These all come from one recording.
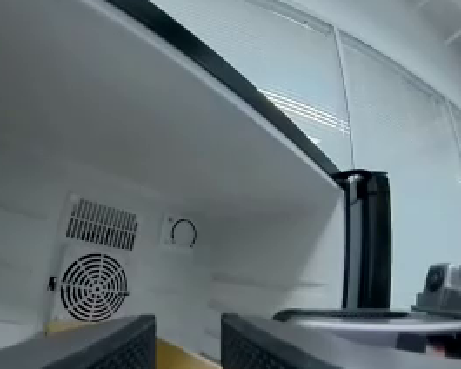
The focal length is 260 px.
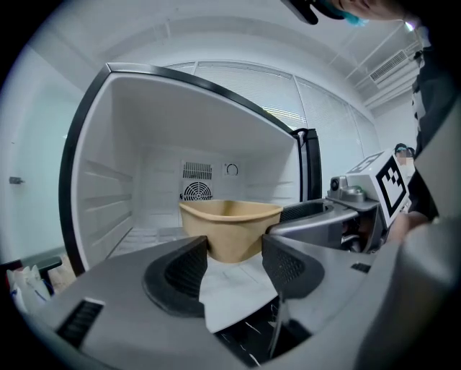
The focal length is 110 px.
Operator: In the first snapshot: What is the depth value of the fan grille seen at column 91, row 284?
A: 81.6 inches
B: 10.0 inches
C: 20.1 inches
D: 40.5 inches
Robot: B
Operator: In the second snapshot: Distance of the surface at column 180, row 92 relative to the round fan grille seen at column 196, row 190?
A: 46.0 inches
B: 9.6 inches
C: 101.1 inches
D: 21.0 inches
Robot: B
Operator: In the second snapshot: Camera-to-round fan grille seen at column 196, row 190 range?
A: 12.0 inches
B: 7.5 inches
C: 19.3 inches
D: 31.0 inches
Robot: A
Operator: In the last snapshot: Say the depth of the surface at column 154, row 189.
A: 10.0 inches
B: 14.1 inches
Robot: A
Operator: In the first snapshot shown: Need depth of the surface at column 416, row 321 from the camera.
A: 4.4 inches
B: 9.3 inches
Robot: A
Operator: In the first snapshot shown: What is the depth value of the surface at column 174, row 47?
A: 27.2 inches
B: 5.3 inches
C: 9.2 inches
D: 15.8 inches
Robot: B
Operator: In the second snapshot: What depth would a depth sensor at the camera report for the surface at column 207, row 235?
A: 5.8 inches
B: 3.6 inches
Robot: B
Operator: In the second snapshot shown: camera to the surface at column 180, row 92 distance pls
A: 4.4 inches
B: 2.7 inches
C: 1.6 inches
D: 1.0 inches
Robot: A
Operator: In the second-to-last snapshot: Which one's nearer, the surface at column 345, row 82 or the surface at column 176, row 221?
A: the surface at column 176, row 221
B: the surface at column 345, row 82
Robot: A
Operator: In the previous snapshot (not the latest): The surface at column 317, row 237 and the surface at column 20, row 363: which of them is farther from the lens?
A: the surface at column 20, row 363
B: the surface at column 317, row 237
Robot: B
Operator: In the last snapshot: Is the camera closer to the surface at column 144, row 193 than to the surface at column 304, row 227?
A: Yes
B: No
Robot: B
